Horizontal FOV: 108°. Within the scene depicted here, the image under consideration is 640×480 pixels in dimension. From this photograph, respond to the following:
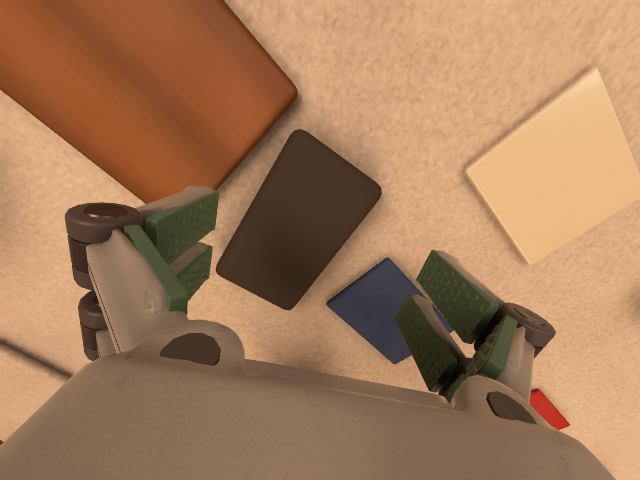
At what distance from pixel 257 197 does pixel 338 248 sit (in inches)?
2.93

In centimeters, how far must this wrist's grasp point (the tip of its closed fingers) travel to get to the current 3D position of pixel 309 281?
7.7

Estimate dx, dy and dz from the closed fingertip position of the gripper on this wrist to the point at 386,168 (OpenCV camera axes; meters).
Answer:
(0.055, -0.070, 0.060)

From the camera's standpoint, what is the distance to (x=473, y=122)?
17.5 centimetres

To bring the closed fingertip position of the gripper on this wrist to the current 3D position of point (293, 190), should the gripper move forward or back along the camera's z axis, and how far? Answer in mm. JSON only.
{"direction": "forward", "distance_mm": 41}

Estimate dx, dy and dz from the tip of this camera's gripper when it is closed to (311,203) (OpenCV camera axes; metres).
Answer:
(-0.005, -0.040, 0.044)

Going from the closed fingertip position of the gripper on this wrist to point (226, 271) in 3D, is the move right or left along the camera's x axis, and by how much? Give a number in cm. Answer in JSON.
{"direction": "left", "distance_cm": 7.8}

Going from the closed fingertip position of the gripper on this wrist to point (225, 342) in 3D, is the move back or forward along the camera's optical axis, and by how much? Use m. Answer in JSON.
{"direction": "back", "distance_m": 0.090}

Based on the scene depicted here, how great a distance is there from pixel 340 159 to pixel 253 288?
129 mm

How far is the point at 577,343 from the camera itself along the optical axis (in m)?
0.263

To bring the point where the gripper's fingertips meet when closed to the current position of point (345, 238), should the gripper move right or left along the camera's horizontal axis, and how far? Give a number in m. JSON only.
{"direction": "right", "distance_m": 0.021}

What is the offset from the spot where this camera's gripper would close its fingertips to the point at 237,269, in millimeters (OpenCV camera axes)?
(-68, 12, 68)

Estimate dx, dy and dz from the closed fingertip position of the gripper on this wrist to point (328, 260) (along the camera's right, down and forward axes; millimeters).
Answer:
(8, 4, 65)

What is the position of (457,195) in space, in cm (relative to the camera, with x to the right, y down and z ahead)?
(11.6, -3.8, 19.7)

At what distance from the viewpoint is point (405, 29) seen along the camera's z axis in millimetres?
153

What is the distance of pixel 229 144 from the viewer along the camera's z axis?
6.73 inches

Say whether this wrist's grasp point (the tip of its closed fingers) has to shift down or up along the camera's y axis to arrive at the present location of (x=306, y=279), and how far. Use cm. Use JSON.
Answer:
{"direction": "down", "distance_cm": 2.1}

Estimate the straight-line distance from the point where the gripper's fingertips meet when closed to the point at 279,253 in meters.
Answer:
0.069

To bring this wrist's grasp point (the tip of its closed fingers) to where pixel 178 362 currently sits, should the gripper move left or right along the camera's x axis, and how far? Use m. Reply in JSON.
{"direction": "left", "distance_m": 0.019}

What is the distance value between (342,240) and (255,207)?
7.2cm
